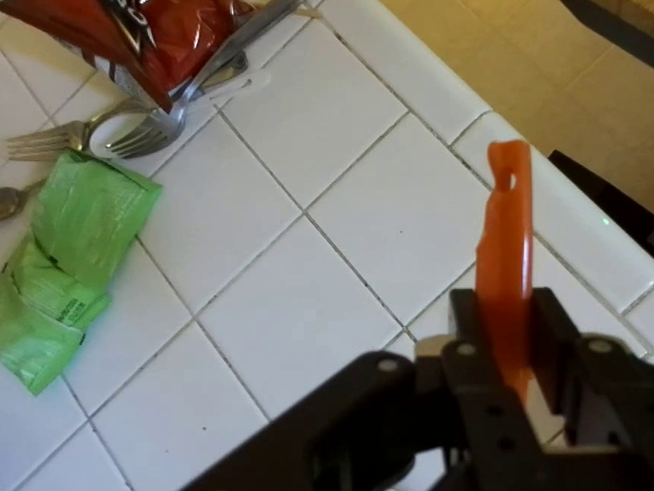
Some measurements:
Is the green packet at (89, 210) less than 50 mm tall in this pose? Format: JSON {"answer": true}
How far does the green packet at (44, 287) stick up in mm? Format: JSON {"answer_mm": 27}
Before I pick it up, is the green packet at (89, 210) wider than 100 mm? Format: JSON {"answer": false}
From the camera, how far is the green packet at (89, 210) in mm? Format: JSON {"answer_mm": 421}
